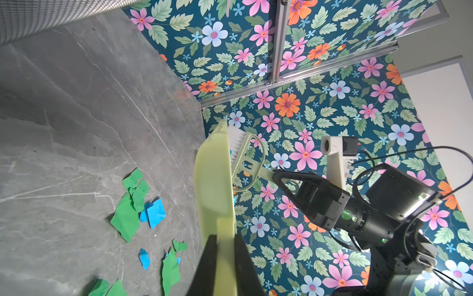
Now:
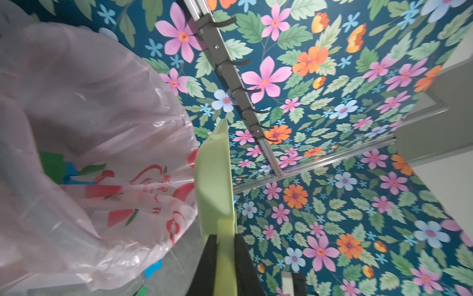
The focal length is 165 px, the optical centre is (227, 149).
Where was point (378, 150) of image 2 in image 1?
[376, 59]
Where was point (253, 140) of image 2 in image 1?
[267, 10]
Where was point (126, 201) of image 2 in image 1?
out of view
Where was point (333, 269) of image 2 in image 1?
[315, 168]
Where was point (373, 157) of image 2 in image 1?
[369, 66]
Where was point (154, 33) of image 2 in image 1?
out of view
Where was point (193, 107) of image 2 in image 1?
out of view
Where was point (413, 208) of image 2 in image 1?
[392, 114]
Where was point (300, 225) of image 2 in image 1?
[289, 132]
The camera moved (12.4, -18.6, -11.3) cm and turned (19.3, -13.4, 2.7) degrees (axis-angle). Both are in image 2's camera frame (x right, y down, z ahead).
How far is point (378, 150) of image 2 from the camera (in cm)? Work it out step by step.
Match in image 1: (376, 59)
Lens distortion: small, but non-square pixels can throw off triangulation
Depth: about 79.4 cm
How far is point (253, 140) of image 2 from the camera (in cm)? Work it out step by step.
Match in image 1: (267, 10)
Lens distortion: small, but non-square pixels can throw off triangulation
Depth: about 67.1 cm
